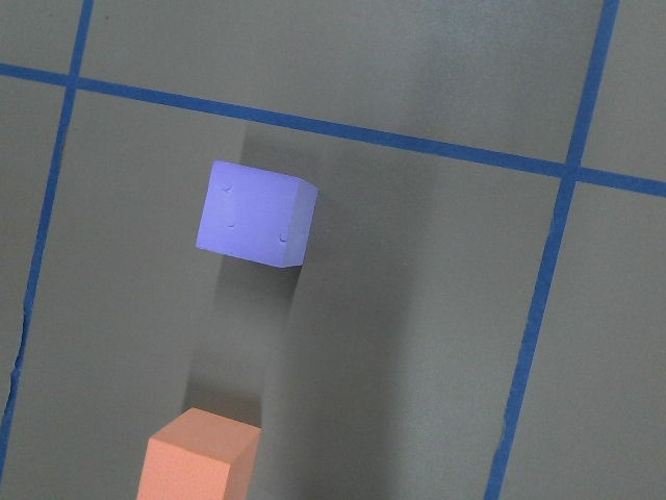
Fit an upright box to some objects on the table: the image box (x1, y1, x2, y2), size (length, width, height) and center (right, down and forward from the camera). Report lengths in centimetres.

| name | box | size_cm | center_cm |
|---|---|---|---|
| purple cube | [197, 160, 317, 268] | [6.4, 6.0, 6.3] | [-4.9, -2.4, 34.6] |

